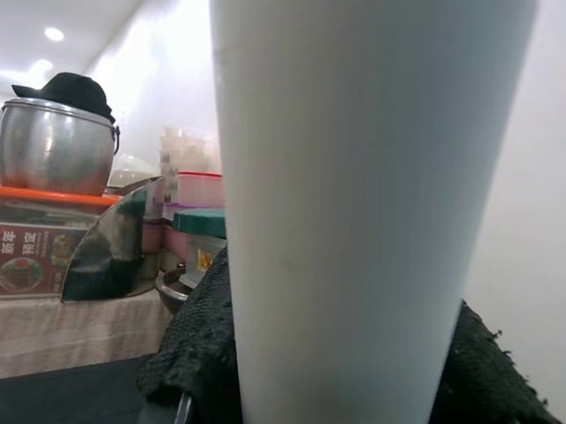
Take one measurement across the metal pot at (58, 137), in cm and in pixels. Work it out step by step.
Physical size: about 23.9 cm
Edge pixels: (54, 190), (62, 104)
Apparent size = sqrt((62 - 54)^2 + (190 - 104)^2) = 86 px
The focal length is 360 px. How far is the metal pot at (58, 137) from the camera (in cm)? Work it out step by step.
Distance from the camera = focal length * physical size / apparent size = 360 * 23.9 / 86 = 100.0 cm
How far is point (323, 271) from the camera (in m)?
0.06
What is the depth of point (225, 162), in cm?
6.1
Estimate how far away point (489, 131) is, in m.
0.05
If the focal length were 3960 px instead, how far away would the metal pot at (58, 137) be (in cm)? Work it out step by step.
Distance from the camera = focal length * physical size / apparent size = 3960 * 23.9 / 86 = 1100.5 cm
